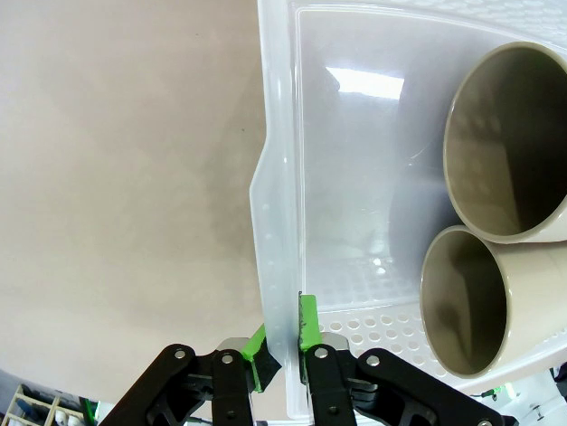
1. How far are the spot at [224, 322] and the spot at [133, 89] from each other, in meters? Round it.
Around 0.17 m, point to point.
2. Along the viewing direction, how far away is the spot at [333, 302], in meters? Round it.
0.22 m or so.
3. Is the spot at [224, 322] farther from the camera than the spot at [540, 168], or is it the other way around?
Probably the spot at [224, 322].
